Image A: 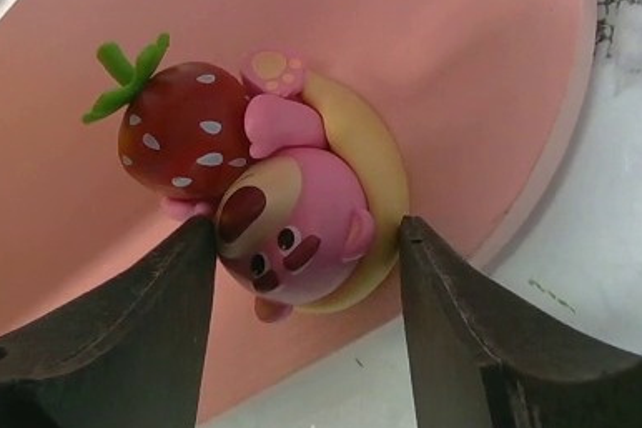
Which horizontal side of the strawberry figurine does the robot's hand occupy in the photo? right
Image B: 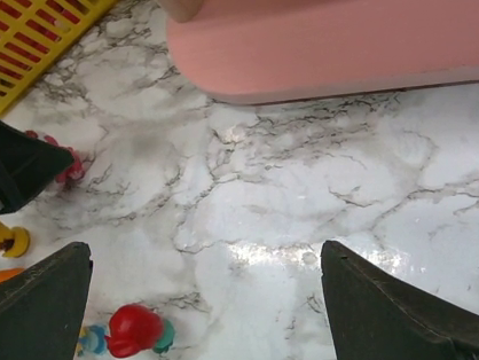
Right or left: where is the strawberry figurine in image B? left
